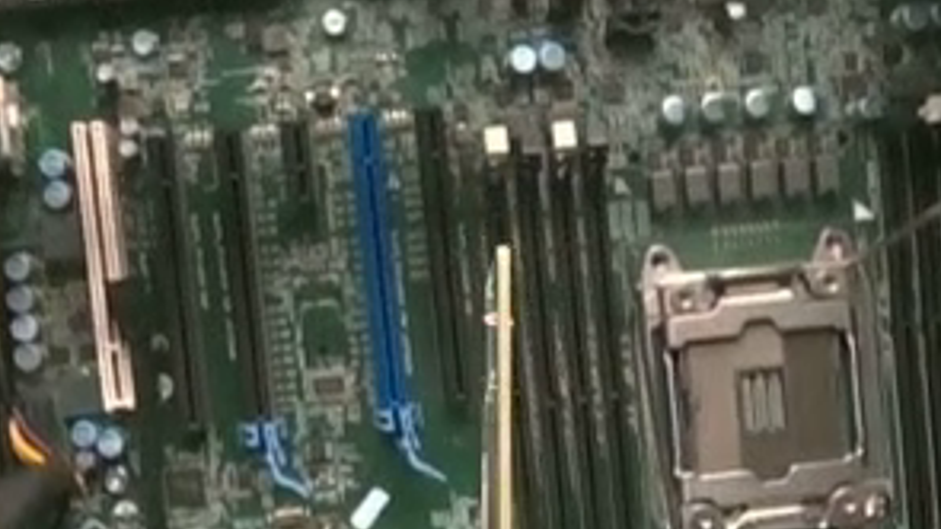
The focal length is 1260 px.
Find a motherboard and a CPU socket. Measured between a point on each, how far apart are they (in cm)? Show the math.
Motherboard: pixel (738, 151), depth ≈ 38.9 cm
CPU socket: pixel (767, 384), depth ≈ 39.2 cm
Offset in the image plane ≈ 7.3 cm
Depth offset = 39.2 - 38.9 = 0.3 cm
Straight-line distance = √(offset in the image plane² + depth offset²) = √(7.3² + 0.3²) = 7.3 cm
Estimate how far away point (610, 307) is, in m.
0.389
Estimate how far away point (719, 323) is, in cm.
38.7
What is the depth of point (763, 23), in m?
0.389
